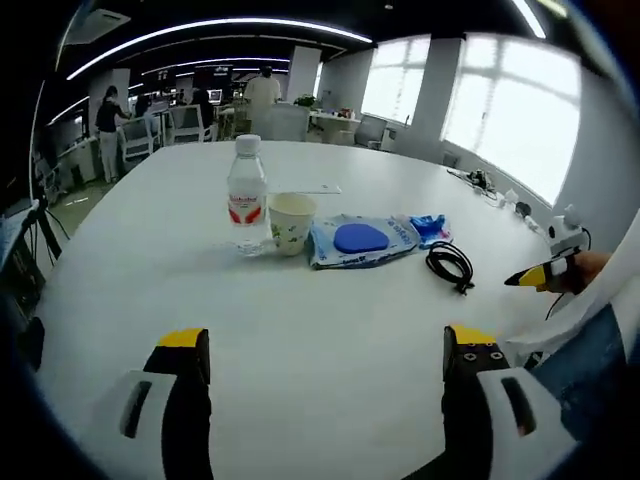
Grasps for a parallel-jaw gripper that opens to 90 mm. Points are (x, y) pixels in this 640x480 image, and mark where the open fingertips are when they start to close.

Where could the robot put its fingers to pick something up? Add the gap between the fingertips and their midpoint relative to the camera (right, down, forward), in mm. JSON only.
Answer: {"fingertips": [[454, 270], [474, 273]], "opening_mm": 63, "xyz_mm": [283, 71, 361]}

